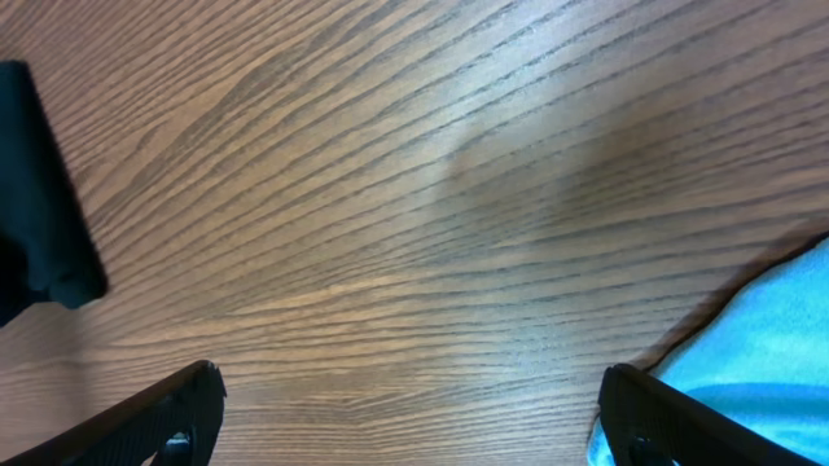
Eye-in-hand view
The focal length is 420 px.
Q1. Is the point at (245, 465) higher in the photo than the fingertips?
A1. No

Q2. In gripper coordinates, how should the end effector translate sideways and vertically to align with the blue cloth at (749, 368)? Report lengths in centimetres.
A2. Right: 14.0 cm and down: 5.2 cm

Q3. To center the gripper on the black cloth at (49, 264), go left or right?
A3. Left

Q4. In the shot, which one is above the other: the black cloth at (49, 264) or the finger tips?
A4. The black cloth at (49, 264)

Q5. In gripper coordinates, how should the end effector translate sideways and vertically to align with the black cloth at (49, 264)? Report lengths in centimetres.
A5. Left: 25.9 cm and down: 7.4 cm

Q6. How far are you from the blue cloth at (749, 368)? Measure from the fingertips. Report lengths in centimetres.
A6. Roughly 16.2 cm

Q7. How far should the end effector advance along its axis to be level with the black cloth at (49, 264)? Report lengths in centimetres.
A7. Roughly 18.6 cm

